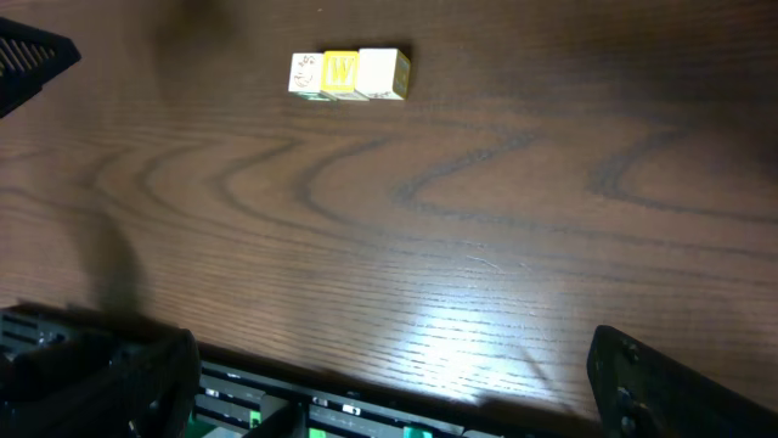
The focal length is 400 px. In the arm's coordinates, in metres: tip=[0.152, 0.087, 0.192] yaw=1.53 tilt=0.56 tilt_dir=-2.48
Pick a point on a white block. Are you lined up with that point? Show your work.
White block: pixel (384, 65)
Going straight down, the gripper lands at: (493, 264)
Offset right in the image ≈ -0.073 m
Offset up in the image ≈ 0.140 m
Image right, in the arm's axes = (cos(yaw), sin(yaw)) = (cos(1.53), sin(1.53)) = (0.041, 0.999)
Image up, in the arm's axes = (-sin(yaw), cos(yaw)) = (-0.999, 0.041)
Move = offset right × image right + offset up × image up = -0.073 × (0.041, 0.999) + 0.140 × (-0.999, 0.041) = (-0.143, -0.067) m
Goal = tip + move = (0.152, 0.087) + (-0.143, -0.067) = (0.009, 0.020) m
Distance to move = √((-0.143)² + (-0.067)²) = 0.158 m
Lined up (within 0.02 m)? 0.158 ≥ 0.02, so no
